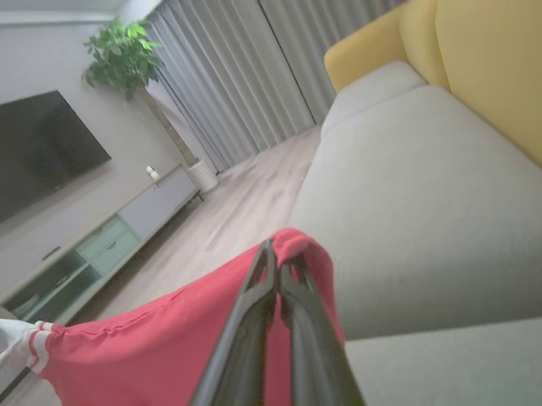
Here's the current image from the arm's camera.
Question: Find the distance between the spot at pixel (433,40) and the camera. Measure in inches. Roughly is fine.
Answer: ~48 in.

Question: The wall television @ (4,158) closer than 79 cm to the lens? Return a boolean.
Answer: False

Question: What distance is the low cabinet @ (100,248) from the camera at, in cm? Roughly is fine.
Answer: ~210 cm.

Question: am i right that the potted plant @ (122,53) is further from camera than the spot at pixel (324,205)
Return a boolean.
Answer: True

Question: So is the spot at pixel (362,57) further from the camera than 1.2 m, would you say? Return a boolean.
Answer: True

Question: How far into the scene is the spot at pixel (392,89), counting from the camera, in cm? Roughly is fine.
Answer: ~142 cm.

